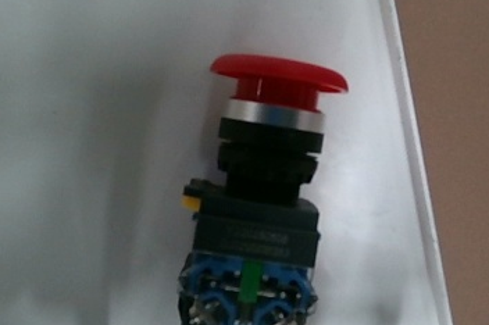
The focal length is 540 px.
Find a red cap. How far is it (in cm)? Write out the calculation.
Location: (274, 81)
Endpoints: (213, 71), (342, 92)
Span in pixels = √((342 − 213)² + (92 − 71)²) = 131 px
Actual span ≈ 3.6 cm
Distance from the camera = focal length × actual span ÷ span in pixels = 540 × 3.6 ÷ 131 = 14.8 cm
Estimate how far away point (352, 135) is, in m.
0.17
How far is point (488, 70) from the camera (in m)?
0.32
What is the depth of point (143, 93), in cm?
16.7
